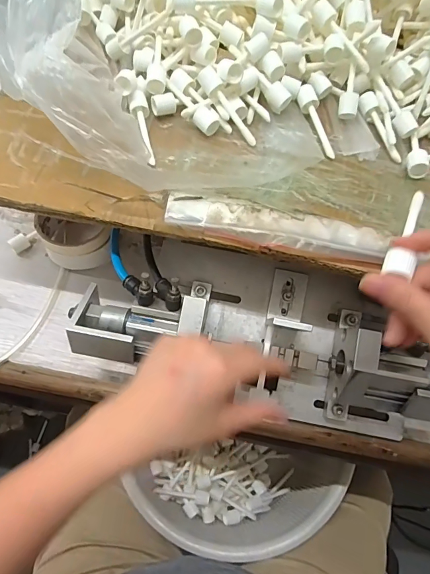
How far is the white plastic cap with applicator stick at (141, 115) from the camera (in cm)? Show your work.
Edge pixels: (134, 90), (153, 167)
True span ≈ 7.5 cm
Apparent span = √((153 - 134)² + (167 - 90)²) = 79 px
Focal length ≈ 380 px
Distance = focal length × true span / apparent span = 380 × 7.5 / 79 = 36.1 cm
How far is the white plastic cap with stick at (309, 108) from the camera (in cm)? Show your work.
Edge pixels: (301, 85), (334, 158)
True span ≈ 7.8 cm
Apparent span = √((334 - 301)² + (158 - 85)²) = 80 px
Distance = focal length × true span / apparent span = 380 × 7.8 / 80 = 37.0 cm
